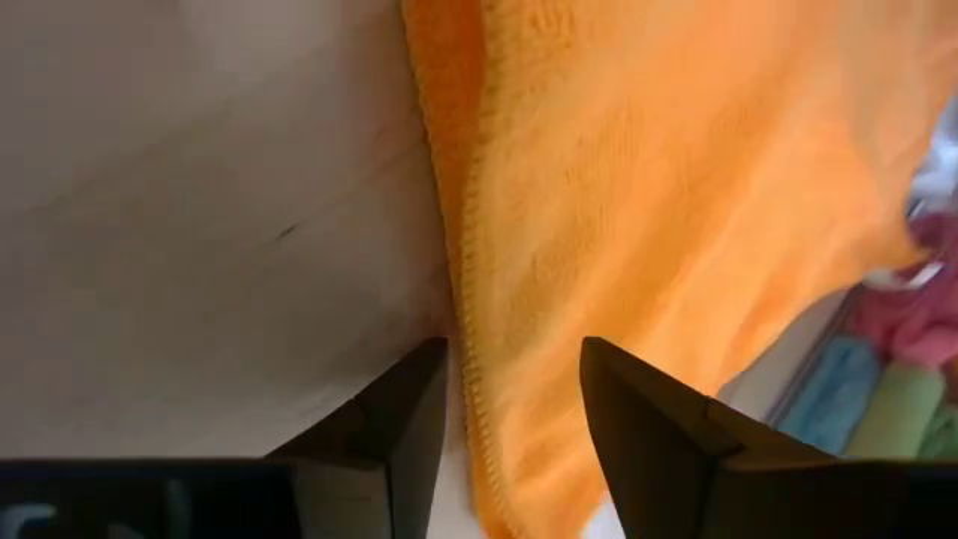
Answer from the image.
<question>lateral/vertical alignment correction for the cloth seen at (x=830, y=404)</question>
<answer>Jog 209 millimeters to the right and 125 millimeters down.</answer>
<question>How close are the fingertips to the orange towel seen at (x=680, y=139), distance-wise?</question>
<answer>Distance is 71 millimeters.</answer>
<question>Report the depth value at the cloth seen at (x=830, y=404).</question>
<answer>Approximately 298 millimeters.</answer>
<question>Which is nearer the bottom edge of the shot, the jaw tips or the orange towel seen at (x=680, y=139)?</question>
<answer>The jaw tips are nearer the bottom of the shot than the orange towel seen at (x=680, y=139).</answer>
